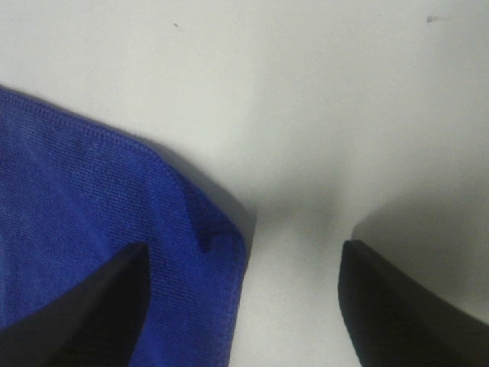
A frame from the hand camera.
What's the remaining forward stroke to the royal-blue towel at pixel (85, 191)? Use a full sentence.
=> The forward offset of the royal-blue towel from the gripper's fingertips along the tool axis is 4 centimetres.
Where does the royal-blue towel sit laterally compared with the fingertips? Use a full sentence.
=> The left-right offset of the royal-blue towel with respect to the end effector is 6 centimetres to the left.
